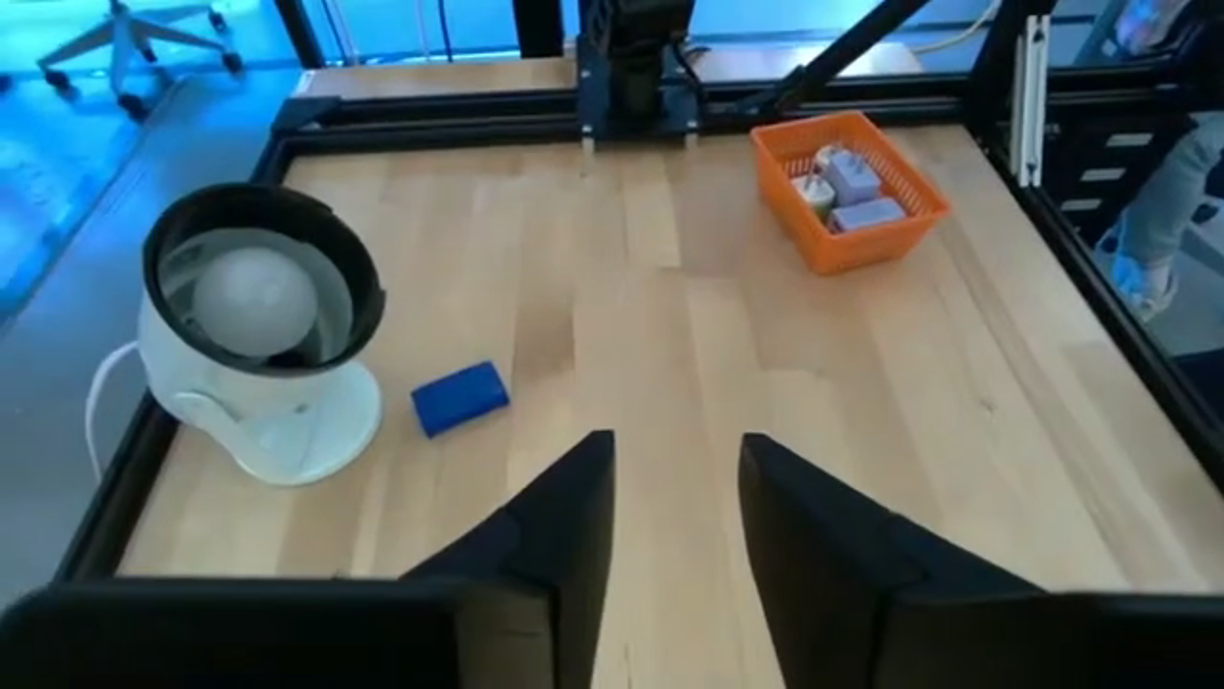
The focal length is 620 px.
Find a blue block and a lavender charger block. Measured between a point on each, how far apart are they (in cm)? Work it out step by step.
Blue block: at (461, 395), depth ≈ 44.3 cm
Lavender charger block: at (852, 178), depth ≈ 52.2 cm
Gap in the image plane ≈ 35.7 cm
Depth gap = 52.2 - 44.3 = 7.9 cm
Straight-line distance = √(gap in the image plane² + depth gap²) = √(35.7² + 7.9²) = 36.6 cm
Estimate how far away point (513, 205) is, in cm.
59.0
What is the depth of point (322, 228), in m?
0.351
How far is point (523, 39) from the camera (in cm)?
96.1
